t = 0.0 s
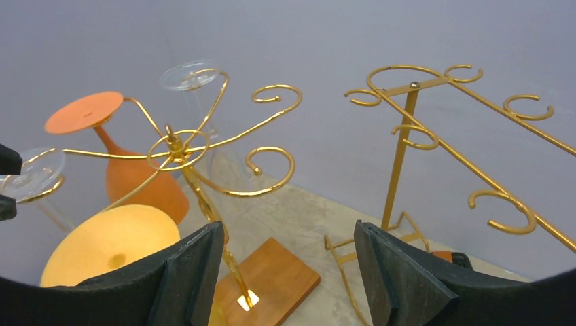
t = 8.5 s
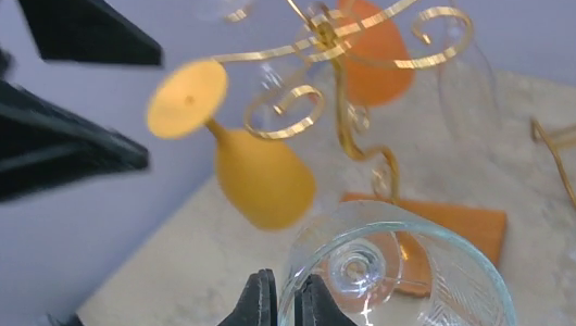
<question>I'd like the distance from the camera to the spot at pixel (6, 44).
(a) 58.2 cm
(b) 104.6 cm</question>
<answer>a</answer>
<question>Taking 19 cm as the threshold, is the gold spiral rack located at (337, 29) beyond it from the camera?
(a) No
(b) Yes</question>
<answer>b</answer>
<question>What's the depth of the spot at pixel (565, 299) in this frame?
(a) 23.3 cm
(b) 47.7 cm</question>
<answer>b</answer>
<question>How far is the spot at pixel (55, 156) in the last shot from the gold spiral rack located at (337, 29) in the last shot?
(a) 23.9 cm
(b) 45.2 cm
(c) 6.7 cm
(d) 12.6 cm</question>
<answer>a</answer>
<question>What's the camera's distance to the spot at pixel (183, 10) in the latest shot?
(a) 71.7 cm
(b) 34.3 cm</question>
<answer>a</answer>
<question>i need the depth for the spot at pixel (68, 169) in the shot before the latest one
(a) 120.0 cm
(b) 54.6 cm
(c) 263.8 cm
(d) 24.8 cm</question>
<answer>b</answer>
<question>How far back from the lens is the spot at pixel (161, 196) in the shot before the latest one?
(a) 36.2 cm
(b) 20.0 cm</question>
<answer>a</answer>
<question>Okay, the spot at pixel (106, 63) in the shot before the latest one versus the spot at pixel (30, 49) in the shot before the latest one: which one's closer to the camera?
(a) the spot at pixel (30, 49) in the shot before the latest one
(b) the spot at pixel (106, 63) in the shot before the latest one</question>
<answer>a</answer>
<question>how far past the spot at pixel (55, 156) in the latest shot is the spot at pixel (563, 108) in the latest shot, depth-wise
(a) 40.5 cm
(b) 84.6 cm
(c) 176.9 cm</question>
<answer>a</answer>
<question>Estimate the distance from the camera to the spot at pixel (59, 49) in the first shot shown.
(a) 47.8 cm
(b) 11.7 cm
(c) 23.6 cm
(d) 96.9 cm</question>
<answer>a</answer>
